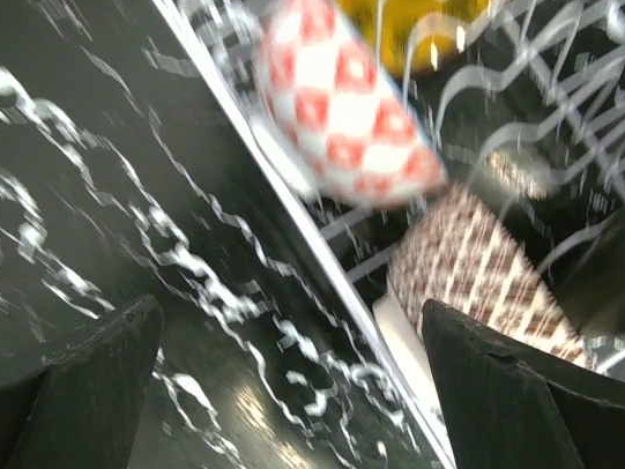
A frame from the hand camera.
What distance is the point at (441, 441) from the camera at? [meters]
Approx. 0.277 meters

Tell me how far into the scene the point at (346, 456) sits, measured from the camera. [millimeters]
Approx. 273 millimeters

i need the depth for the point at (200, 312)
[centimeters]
Approx. 27.7 centimeters

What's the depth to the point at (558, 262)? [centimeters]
Approx. 29.4 centimeters

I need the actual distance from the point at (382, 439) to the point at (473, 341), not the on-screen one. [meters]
Approx. 0.194 meters

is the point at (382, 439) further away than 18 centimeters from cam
Yes

